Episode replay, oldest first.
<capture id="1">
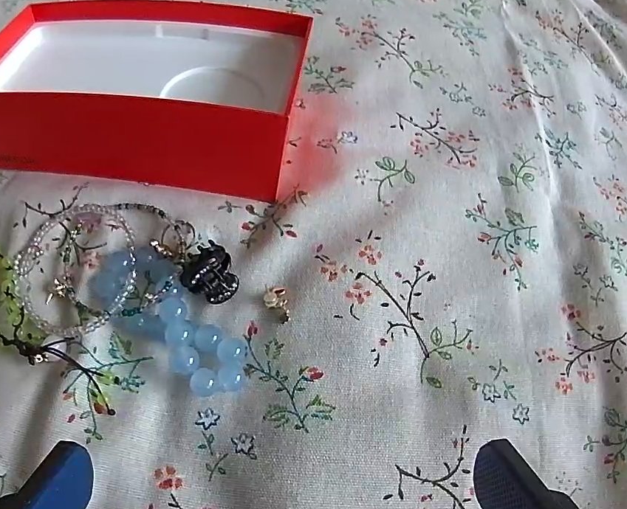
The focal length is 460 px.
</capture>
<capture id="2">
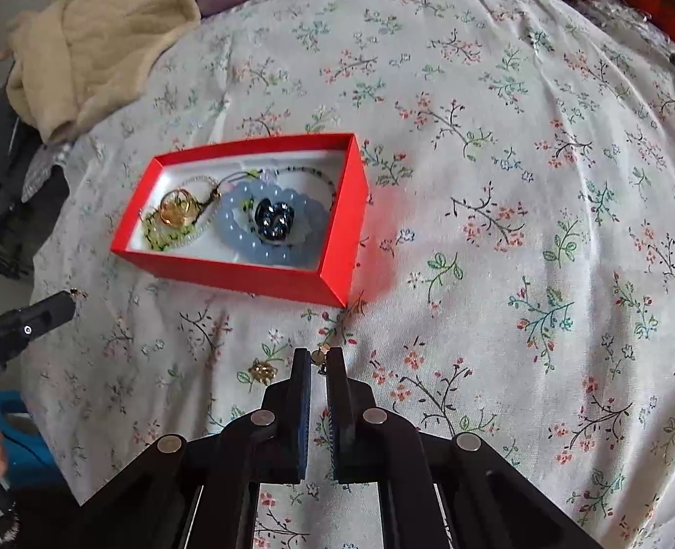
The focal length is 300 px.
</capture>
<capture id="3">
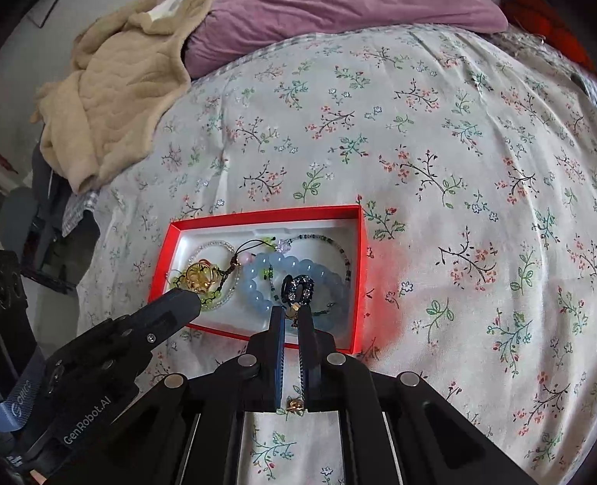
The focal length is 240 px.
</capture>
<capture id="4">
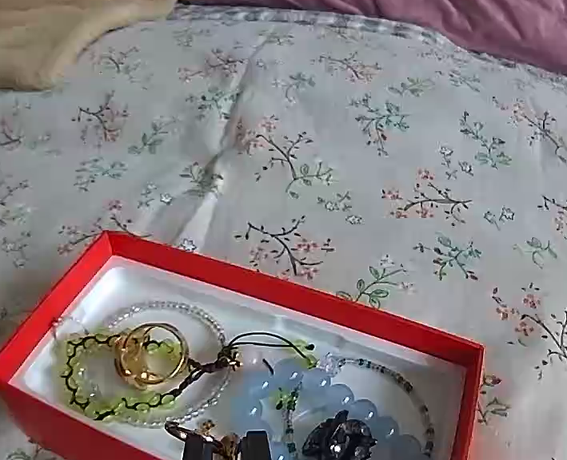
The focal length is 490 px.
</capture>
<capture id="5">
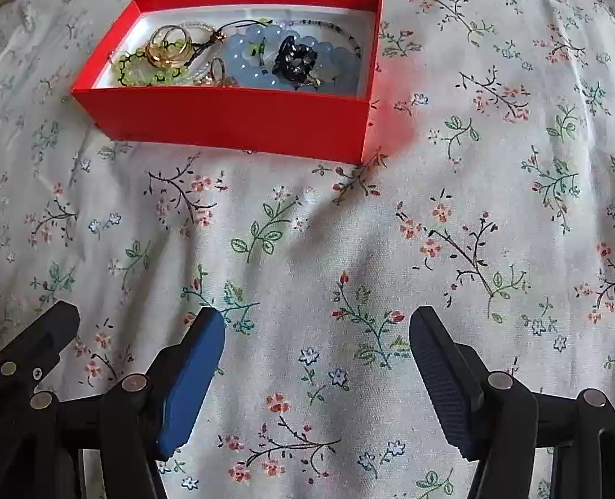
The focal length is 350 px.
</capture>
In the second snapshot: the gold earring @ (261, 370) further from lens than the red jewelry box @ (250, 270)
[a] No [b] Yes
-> b
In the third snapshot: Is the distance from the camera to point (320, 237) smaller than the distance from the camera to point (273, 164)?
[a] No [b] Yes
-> b
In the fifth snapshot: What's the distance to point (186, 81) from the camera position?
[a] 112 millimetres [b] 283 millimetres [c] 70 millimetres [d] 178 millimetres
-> d
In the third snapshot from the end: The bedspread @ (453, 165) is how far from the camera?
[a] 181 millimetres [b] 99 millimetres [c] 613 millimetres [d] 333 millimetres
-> a
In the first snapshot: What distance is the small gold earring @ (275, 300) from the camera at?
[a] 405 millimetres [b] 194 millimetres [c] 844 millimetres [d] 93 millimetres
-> b
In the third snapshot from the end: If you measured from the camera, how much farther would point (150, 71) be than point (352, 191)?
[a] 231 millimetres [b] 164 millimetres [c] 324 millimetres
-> b
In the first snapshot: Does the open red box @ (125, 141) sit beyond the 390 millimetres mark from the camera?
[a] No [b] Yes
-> a
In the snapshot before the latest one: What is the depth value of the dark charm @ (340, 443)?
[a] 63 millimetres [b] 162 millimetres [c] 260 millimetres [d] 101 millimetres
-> b
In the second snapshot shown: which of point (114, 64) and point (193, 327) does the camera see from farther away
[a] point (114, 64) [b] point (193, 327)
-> a
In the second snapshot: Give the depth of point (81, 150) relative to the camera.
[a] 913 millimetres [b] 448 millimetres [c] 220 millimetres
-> b
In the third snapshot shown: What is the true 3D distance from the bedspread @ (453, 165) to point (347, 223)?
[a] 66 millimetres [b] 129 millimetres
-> b
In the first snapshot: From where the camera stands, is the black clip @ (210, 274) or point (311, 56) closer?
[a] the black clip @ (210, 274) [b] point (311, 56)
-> a
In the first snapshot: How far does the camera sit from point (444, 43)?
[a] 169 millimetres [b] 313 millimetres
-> b
